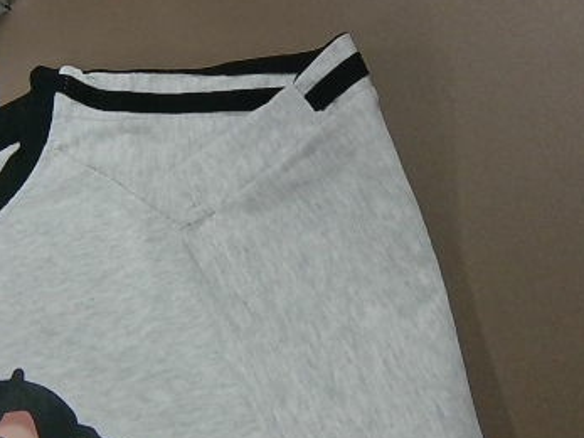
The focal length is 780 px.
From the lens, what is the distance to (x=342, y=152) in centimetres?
36.0

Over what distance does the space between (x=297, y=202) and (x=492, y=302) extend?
10.2cm

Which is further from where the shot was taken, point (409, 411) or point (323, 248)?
point (323, 248)

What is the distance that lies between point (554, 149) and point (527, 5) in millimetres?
72

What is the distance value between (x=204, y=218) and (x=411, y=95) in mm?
120

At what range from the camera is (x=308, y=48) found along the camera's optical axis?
40.2cm

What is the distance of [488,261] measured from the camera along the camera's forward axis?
1.114ft

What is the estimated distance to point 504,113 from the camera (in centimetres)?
35.1

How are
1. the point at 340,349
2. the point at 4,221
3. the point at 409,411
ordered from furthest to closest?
the point at 4,221, the point at 340,349, the point at 409,411

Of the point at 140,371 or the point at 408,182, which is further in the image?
the point at 140,371

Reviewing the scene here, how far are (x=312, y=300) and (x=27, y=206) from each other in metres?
0.190

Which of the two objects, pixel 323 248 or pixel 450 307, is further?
pixel 323 248

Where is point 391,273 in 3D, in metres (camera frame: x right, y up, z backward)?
(0.044, -0.024, -0.347)

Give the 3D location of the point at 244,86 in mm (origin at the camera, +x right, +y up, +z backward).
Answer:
(-25, 70, -406)

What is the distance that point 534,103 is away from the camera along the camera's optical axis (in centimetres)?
34.6

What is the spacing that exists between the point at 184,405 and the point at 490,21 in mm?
235

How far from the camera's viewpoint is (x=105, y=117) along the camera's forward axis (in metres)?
0.436

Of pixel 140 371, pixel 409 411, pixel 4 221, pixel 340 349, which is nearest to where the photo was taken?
pixel 409 411

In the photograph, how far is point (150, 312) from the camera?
0.402m

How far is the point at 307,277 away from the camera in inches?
14.47

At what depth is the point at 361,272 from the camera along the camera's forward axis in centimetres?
35.6

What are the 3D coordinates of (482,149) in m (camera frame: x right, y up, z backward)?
(0.086, 0.032, -0.351)

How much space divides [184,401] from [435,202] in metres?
0.153
